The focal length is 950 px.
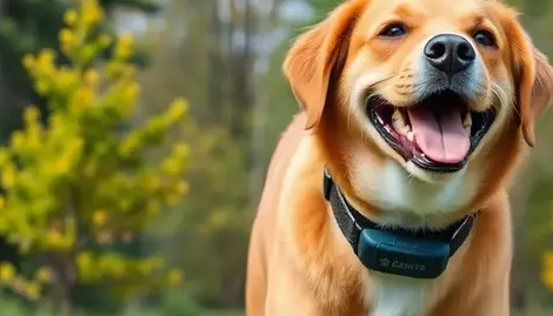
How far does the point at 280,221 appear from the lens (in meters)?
3.30

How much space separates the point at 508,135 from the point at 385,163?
404 millimetres

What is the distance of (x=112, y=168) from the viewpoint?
8041 mm

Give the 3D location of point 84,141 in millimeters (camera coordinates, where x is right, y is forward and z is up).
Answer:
(-1586, 7816, 137)

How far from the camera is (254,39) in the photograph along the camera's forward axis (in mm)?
25462

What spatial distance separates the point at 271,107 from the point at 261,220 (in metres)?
20.6

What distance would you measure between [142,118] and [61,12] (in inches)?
541

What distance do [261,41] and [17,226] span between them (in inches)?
693

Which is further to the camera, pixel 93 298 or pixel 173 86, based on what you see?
pixel 173 86

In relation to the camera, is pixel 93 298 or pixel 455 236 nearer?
pixel 455 236

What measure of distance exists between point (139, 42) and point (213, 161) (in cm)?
442

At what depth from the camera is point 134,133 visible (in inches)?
315

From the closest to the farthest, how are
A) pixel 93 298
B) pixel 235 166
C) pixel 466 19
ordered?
pixel 466 19, pixel 93 298, pixel 235 166

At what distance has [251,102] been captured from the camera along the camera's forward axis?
27374mm

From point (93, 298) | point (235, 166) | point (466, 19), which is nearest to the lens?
point (466, 19)

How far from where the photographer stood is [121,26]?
2277 cm

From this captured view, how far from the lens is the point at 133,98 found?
7.96 m

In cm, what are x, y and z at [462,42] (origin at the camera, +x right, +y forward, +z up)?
(53, 270, 33)

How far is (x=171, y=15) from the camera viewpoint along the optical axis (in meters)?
26.6

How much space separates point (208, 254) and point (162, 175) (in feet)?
50.5

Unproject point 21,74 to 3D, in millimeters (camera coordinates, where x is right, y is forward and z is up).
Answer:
(-3938, 14600, 1293)

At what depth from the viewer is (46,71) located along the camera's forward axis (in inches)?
309

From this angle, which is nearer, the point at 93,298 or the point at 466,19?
the point at 466,19
